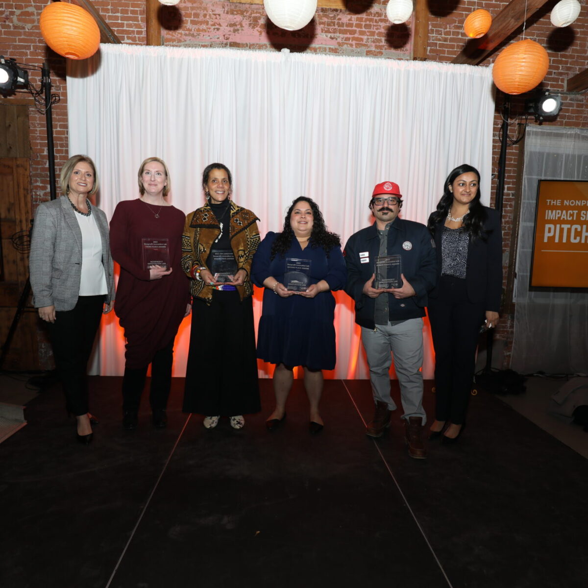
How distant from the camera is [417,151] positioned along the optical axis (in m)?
3.95

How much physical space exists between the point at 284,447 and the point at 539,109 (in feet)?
12.9

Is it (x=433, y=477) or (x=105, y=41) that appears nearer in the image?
(x=433, y=477)

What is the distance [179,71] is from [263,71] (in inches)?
28.6

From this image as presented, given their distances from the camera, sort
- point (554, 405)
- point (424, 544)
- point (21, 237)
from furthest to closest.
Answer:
point (21, 237) → point (554, 405) → point (424, 544)

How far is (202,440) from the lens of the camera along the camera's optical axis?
9.08 ft

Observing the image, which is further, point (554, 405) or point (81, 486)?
point (554, 405)

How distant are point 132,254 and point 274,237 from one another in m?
0.91

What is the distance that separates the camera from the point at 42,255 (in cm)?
247

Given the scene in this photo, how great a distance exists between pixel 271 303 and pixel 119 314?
0.99 m

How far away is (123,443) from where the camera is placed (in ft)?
8.87

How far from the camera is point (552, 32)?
4.32m

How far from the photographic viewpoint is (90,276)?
2.62m

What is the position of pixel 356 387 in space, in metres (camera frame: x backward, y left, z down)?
(-3.88, -0.57, 0.85)

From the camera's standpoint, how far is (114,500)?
2127mm

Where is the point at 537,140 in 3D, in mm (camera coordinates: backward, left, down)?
(-4246, -2411, -1519)

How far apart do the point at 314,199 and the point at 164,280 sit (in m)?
1.77

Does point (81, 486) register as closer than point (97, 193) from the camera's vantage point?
Yes

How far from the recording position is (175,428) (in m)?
2.94

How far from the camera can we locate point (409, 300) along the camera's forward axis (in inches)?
100

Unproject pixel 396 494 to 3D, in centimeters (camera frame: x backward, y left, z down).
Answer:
(-223, -53, 104)

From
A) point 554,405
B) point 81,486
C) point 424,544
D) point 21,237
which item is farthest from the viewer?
point 21,237

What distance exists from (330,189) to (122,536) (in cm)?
308
